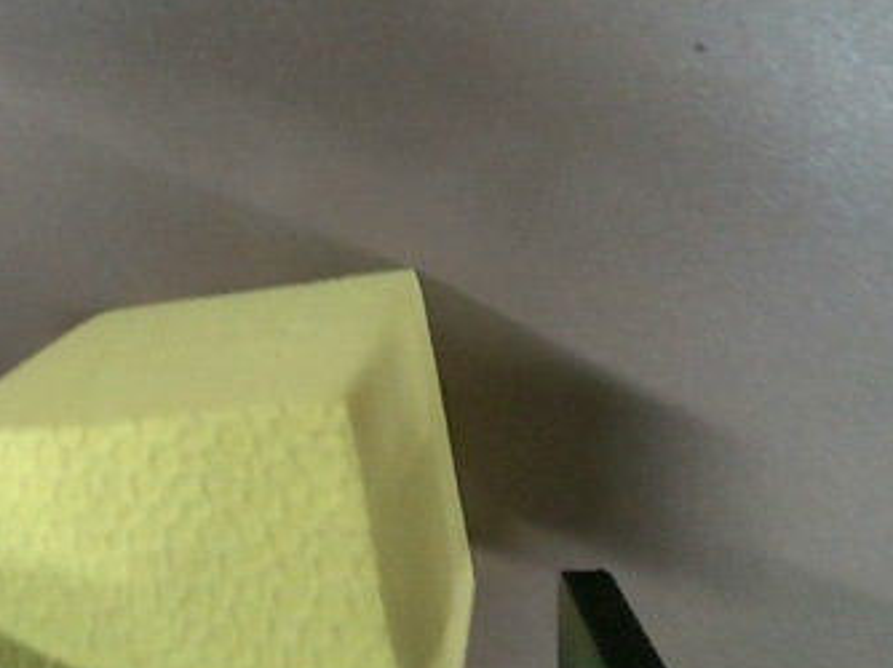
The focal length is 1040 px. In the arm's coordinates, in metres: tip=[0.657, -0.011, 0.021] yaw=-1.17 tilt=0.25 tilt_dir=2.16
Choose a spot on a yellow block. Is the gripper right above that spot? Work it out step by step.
Yellow block: pixel (199, 610)
Going straight down, the gripper lands at: (256, 588)
Offset right in the picture ~ 0.005 m (measured parallel to the ground, though from here the point appears left of the landing spot)
Offset up in the picture ~ 0.020 m (measured parallel to the ground, though from here the point appears below the landing spot)
Picture right, in the arm's axes = (cos(yaw), sin(yaw)) = (cos(-1.17), sin(-1.17)) = (0.390, -0.921)
Picture up, in the arm's axes = (-sin(yaw), cos(yaw)) = (0.921, 0.390)
Move = offset right * picture right + offset up * picture up = 0.005 * (0.390, -0.921) + 0.020 * (0.921, 0.390) = (0.020, 0.003) m
New position = tip + move = (0.657, -0.011) + (0.020, 0.003) = (0.677, -0.008) m
Distance to move = sqrt(0.020**2 + 0.003**2) = 0.02022 m
Lined up (within 0.02 m)? 0.02022 >= 0.02, so no
